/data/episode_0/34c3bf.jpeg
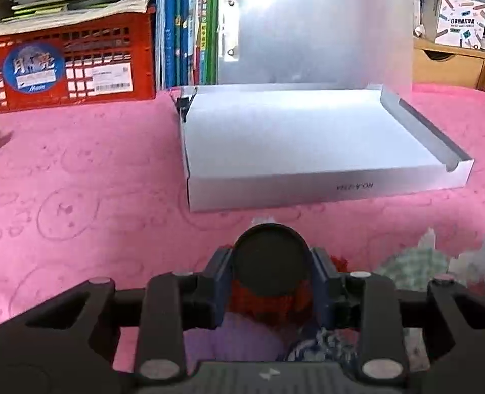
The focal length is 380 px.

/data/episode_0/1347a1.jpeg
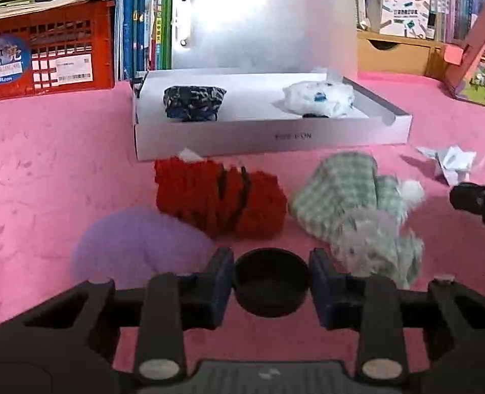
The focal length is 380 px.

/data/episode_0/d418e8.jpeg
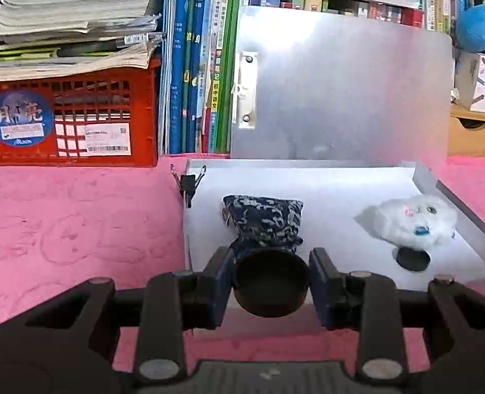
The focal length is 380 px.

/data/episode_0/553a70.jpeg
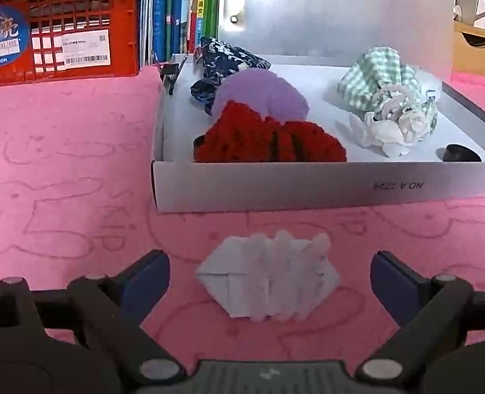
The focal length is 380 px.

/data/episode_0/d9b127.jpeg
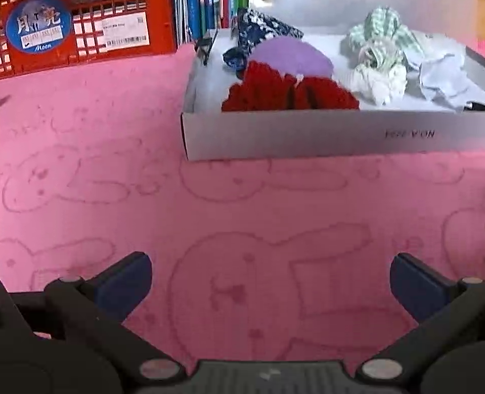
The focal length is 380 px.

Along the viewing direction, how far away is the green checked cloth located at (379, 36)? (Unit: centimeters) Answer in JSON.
{"value_cm": 33.3}
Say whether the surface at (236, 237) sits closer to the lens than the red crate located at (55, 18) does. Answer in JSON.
{"value": true}
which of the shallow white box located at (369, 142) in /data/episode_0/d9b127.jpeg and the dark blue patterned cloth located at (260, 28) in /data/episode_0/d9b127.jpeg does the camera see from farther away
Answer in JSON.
{"value": "dark blue patterned cloth"}
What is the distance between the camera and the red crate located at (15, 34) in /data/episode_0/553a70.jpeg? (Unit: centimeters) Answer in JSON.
{"value_cm": 36.5}
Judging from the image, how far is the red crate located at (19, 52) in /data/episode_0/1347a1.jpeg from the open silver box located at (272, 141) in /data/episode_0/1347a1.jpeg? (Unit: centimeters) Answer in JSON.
{"value_cm": 43.6}
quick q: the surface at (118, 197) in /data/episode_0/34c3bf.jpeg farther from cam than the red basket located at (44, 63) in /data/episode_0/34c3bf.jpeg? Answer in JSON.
{"value": false}
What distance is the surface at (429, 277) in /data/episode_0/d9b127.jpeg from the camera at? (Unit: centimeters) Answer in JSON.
{"value_cm": 10.8}
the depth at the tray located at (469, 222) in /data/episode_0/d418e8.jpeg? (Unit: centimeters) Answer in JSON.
{"value_cm": 35.8}
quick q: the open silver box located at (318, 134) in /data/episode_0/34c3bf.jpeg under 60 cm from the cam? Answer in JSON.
{"value": true}
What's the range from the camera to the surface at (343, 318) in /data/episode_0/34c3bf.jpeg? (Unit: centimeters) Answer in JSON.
{"value_cm": 10.3}
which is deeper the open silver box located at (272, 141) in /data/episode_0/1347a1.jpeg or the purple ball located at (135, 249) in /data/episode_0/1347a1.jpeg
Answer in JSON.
{"value": "open silver box"}
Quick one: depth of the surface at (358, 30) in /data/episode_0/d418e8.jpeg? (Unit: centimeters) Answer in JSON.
{"value_cm": 45.1}
